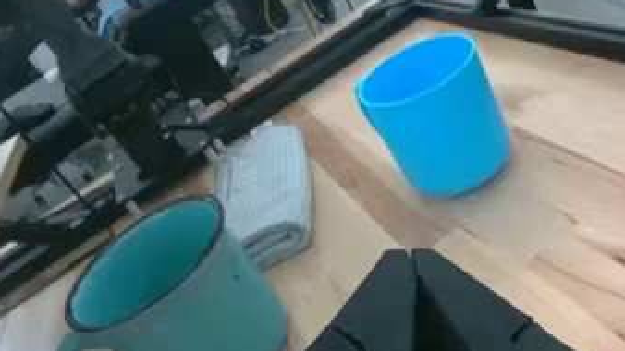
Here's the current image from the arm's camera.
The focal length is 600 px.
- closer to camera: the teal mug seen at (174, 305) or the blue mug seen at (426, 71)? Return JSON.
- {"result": "teal mug"}
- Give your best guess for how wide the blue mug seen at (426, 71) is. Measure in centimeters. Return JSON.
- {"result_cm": 7.9}
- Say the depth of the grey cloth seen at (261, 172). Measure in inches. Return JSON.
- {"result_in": 22.1}
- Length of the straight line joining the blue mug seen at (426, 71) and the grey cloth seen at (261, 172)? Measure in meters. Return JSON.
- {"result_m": 0.195}
